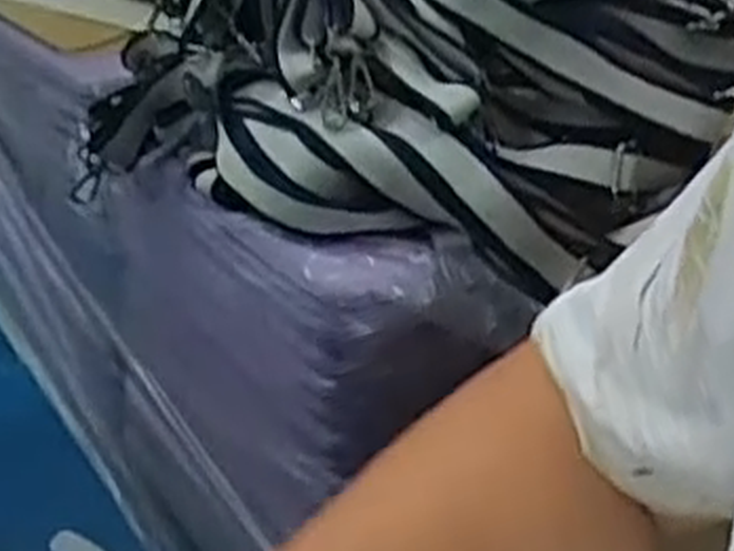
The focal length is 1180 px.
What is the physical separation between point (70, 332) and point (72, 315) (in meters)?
0.03

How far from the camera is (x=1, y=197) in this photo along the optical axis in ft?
4.24

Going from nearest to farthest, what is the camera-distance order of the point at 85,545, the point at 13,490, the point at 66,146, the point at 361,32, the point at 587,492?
the point at 587,492 → the point at 361,32 → the point at 66,146 → the point at 85,545 → the point at 13,490

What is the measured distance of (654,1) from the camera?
2.868 ft

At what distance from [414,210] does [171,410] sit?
1.307 ft

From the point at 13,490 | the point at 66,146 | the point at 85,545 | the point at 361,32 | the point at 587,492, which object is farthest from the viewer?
the point at 13,490

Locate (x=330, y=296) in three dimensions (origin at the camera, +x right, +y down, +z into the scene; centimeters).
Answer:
(-2.5, 1.4, 82.6)

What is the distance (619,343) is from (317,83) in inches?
18.12

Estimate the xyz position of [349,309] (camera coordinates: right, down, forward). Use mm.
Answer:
(-12, 23, 823)

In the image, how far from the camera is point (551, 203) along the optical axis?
2.742ft

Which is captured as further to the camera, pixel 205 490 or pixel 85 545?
pixel 85 545

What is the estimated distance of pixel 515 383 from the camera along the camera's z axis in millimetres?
444

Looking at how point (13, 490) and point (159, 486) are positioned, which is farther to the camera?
point (13, 490)

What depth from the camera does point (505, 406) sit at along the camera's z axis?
17.13 inches

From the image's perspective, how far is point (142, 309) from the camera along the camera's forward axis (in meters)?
1.14

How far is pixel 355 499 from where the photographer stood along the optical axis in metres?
0.42

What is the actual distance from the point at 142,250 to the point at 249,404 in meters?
0.20

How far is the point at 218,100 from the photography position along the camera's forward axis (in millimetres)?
876

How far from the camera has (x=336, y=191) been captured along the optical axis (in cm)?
83.9

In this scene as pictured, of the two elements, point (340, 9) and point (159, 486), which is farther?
point (159, 486)

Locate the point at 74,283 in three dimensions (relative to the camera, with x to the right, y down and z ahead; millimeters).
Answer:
(-283, 8, 1178)

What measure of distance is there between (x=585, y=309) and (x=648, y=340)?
5.1cm

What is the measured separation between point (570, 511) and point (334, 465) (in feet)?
1.65
